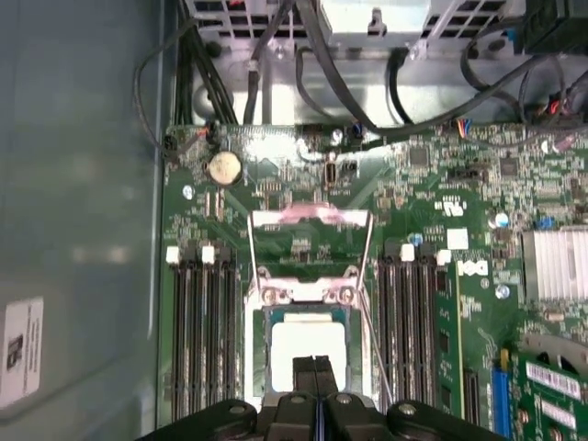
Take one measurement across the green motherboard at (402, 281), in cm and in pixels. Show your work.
Actual size ≈ 23.0 cm
Opposite edges: (161, 277), (540, 284)
Size in pixels = √((540 - 161)² + (284 - 277)²) = 379 px
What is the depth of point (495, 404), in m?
0.214
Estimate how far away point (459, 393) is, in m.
0.187
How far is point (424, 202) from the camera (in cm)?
23.0
